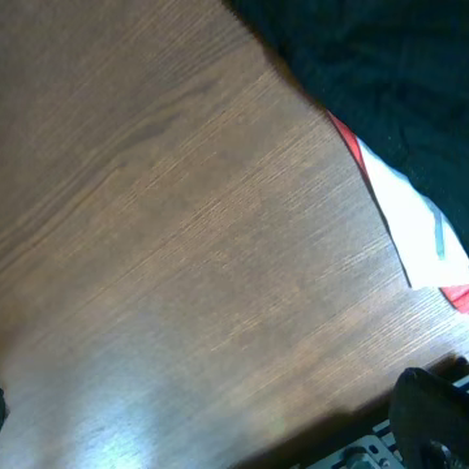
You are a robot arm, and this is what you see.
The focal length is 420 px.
The remaining forward travel before the fingers are even with the black garment @ (x=468, y=84) is 0.24 meters.
The black garment @ (x=468, y=84) is positioned to the gripper's right.
